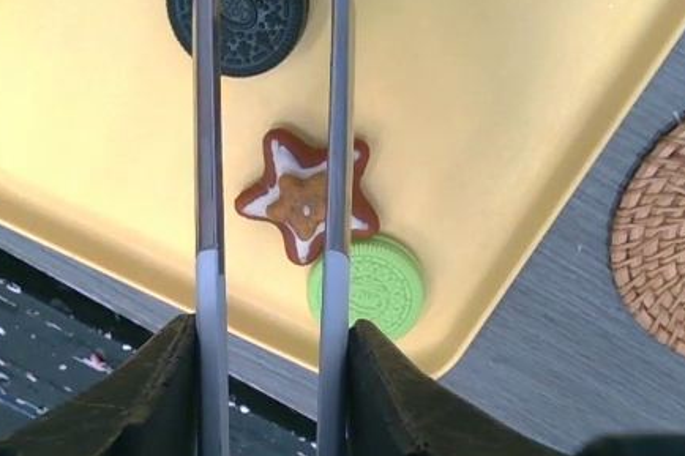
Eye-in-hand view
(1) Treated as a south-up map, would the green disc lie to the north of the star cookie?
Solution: Yes
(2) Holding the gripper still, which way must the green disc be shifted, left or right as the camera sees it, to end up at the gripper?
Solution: Left
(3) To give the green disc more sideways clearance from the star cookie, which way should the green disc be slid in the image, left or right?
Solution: Right
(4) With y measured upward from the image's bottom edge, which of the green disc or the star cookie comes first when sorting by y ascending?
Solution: The green disc
